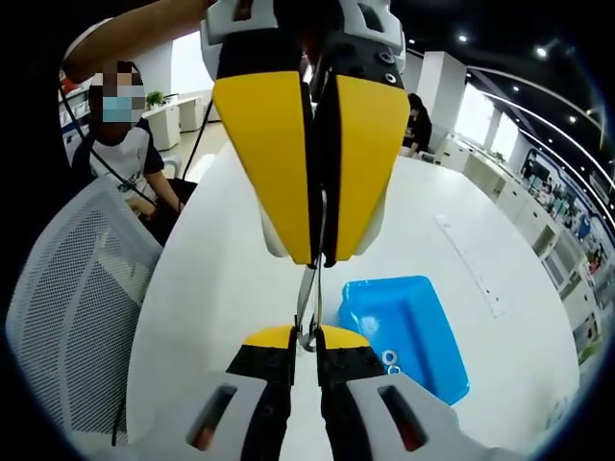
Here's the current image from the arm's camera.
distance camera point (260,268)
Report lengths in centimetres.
27.3 cm from the camera.
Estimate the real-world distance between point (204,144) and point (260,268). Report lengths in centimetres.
Approximately 309.7 cm.
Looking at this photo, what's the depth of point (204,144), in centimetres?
Estimated at 256.5 cm.
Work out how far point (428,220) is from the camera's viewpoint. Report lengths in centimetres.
It's about 42.7 cm away.
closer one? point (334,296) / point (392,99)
Point (392,99) is closer to the camera.
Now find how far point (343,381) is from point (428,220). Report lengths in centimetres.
Best guess: 46.5 cm.
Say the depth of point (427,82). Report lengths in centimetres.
Its depth is about 267.6 cm.
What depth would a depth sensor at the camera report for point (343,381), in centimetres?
It's about 5.7 cm away.
